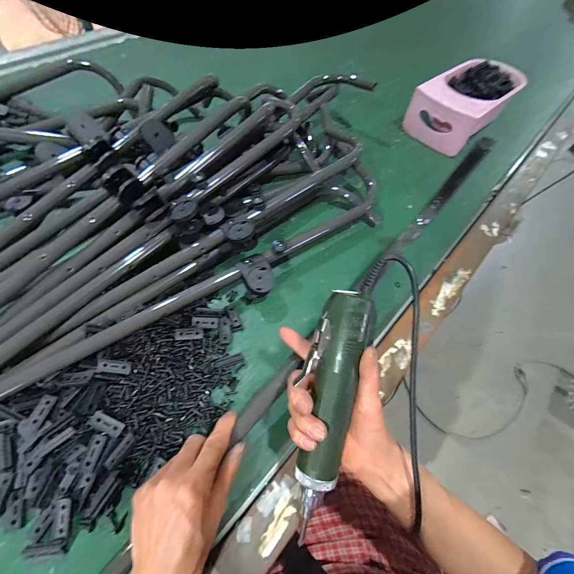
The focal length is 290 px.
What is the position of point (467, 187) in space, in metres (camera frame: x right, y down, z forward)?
(0.360, -0.198, 0.588)

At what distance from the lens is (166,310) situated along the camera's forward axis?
38.0cm

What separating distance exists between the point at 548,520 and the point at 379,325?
4.335 feet

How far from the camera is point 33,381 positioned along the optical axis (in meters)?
0.325

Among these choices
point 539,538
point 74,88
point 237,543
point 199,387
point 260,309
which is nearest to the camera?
point 237,543

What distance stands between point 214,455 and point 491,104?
784mm

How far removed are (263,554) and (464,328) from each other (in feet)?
4.604

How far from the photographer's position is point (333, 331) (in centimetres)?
27.3

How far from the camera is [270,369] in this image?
0.382m

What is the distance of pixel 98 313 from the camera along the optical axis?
1.230 ft

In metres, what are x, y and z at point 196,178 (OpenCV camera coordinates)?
(-0.129, -0.156, 0.422)

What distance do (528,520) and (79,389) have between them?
1491mm

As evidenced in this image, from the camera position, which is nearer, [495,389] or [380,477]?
[380,477]

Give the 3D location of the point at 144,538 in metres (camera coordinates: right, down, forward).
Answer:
(-0.116, 0.206, 0.241)

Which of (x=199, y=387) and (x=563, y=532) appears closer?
(x=199, y=387)

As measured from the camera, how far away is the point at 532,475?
1.190 meters

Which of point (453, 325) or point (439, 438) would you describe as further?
point (453, 325)

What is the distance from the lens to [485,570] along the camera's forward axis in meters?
0.284

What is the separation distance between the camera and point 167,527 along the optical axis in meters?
0.238

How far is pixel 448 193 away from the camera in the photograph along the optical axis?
0.390m

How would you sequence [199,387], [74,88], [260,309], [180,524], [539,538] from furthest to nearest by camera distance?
[539,538], [74,88], [260,309], [199,387], [180,524]

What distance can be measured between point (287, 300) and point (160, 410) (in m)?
0.214

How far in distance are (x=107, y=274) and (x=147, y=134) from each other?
0.230 m
